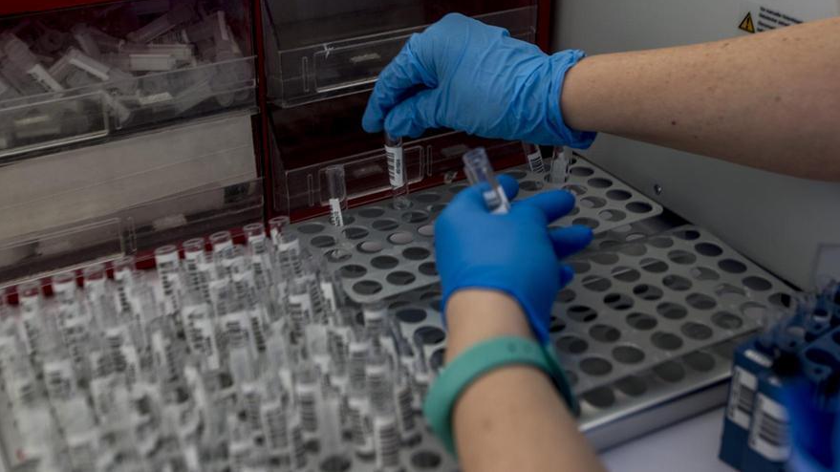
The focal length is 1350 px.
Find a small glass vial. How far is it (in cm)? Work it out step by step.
Pixel: (398, 174)
Opposite edges: (389, 135), (402, 209)
Apparent size = √((402 − 389)² + (209 − 135)²) = 75 px
True size ≈ 5.7 cm
Depth = focal length × true size ÷ apparent size = 1350 × 5.7 ÷ 75 = 102.6 cm
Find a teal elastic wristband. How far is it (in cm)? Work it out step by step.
Pixel: (483, 365)
Opposite edges: (422, 405), (552, 351)
Apparent size = √((552 − 422)² + (405 − 351)²) = 141 px
True size ≈ 7.7 cm
Depth = focal length × true size ÷ apparent size = 1350 × 7.7 ÷ 141 = 73.7 cm
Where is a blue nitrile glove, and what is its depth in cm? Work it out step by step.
Pixel: (473, 87)
Opposite edges: (379, 79), (560, 94)
Apparent size = √((560 − 379)² + (94 − 79)²) = 182 px
True size ≈ 12.9 cm
Depth = focal length × true size ÷ apparent size = 1350 × 12.9 ÷ 182 = 95.7 cm
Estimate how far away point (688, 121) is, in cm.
89.6
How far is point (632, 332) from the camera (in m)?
0.885
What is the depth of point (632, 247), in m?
0.977
